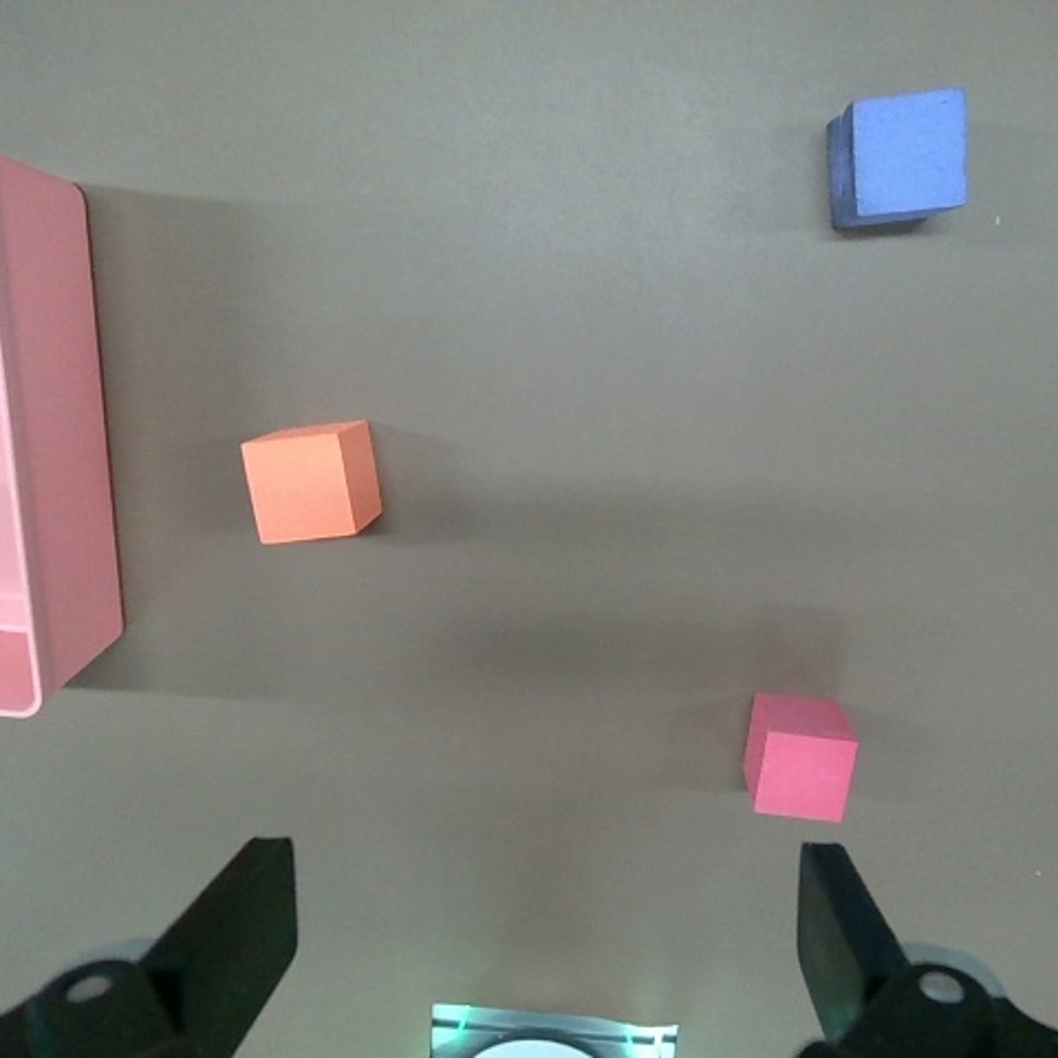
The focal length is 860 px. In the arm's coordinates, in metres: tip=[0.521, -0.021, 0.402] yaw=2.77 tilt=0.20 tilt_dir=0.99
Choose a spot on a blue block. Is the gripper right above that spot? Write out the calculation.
Blue block: at (893, 144)
Where the gripper would land: (613, 458)
Offset right in the image ≈ 0.152 m
Offset up in the image ≈ 0.176 m
Image right, in the arm's axes = (cos(yaw), sin(yaw)) = (cos(2.77), sin(2.77)) = (-0.932, 0.363)
Image up, in the arm's axes = (-sin(yaw), cos(yaw)) = (-0.363, -0.932)
Move = offset right × image right + offset up × image up = 0.152 × (-0.932, 0.363) + 0.176 × (-0.363, -0.932) = (-0.206, -0.109) m
Goal = tip + move = (0.521, -0.021) + (-0.206, -0.109) = (0.315, -0.130) m
Length of the move = √((-0.206)² + (-0.109)²) = 0.233 m
Lined up (within 0.02 m)? 0.233 ≥ 0.02, so no
